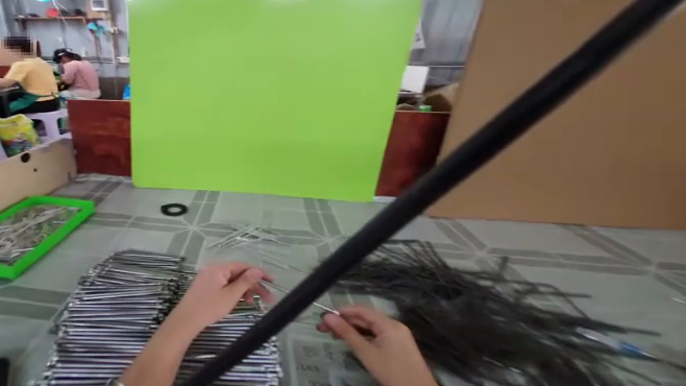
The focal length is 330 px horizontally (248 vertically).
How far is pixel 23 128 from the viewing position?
1.88 metres

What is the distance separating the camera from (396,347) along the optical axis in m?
0.42

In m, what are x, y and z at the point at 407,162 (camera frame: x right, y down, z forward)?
(0.147, -0.106, 0.927)

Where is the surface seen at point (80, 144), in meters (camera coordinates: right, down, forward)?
(-0.663, -0.151, 0.678)

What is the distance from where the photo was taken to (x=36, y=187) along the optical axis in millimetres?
579

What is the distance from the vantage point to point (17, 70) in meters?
1.79

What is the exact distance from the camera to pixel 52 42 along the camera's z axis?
2.50m

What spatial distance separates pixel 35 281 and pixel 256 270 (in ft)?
1.21

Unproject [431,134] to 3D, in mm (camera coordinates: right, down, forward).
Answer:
(190, -183, 869)

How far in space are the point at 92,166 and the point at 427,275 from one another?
815 mm

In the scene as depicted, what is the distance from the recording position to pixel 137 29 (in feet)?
1.83

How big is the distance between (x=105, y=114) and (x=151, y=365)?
27.08 inches

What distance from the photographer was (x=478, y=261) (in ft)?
2.55

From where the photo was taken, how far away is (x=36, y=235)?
0.47 m

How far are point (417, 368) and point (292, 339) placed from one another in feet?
0.45

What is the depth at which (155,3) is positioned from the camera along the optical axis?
545 millimetres

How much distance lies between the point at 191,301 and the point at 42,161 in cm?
60.1
